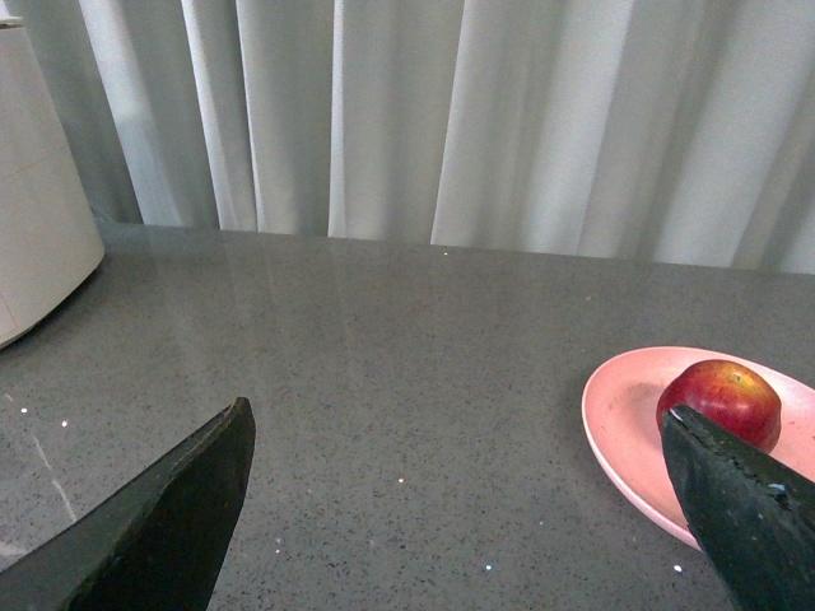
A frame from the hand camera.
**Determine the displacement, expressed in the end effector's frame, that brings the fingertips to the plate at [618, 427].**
right: 0.171 m; down: 0.228 m; forward: 0.245 m

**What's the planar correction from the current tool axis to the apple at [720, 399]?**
right: 0.220 m; down: 0.168 m

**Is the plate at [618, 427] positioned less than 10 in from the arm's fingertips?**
no

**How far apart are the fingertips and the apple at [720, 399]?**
approx. 0.347 m

